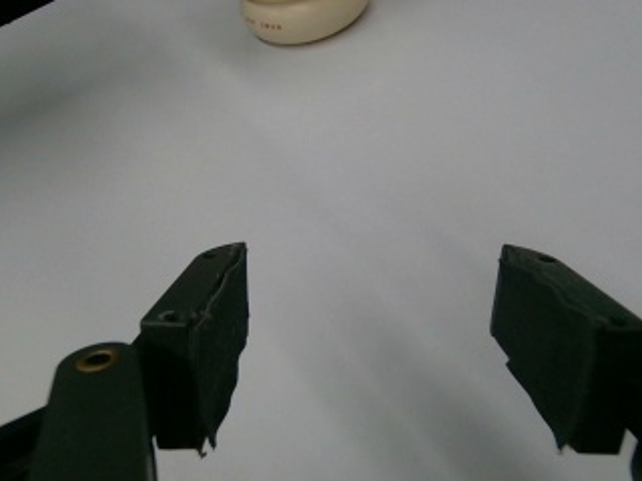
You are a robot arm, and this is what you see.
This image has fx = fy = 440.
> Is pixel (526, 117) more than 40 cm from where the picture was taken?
No.
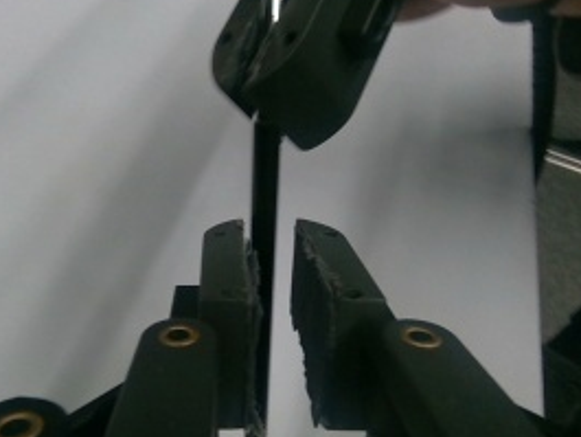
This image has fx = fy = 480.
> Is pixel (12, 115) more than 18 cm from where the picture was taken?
Yes.
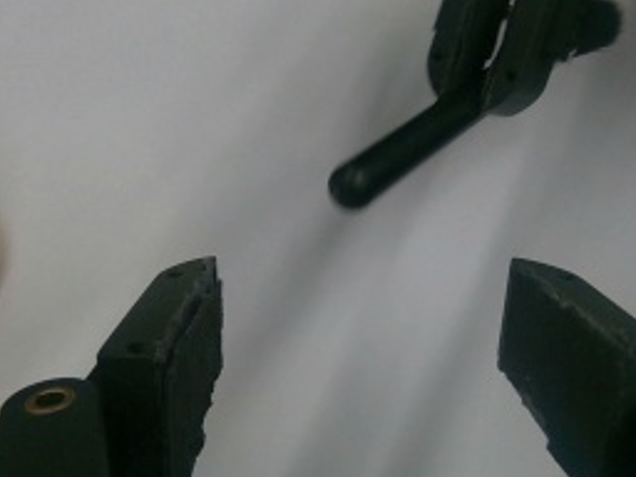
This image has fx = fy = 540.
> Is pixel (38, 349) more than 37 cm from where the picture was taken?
No.
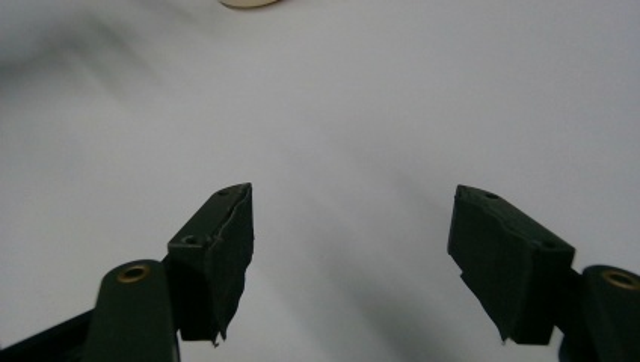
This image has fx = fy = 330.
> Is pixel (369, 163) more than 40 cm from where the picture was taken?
No.
